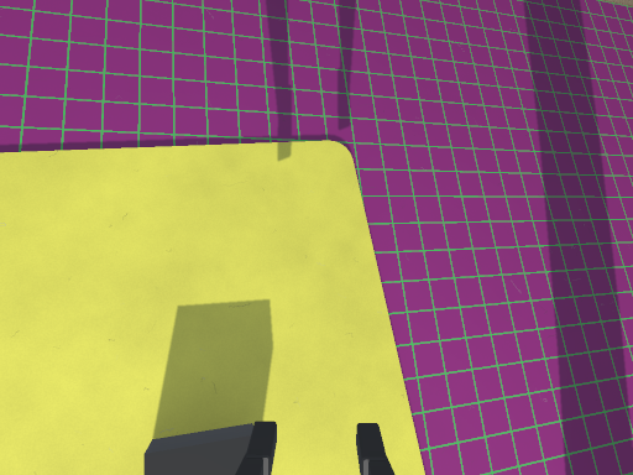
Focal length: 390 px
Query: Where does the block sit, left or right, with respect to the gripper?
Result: left
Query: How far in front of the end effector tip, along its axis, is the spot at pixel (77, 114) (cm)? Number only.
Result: 9.4
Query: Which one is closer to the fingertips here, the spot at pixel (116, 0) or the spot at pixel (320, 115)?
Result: spot at pixel (320, 115)
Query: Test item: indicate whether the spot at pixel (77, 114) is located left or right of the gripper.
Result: left
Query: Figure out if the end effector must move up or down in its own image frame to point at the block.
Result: down
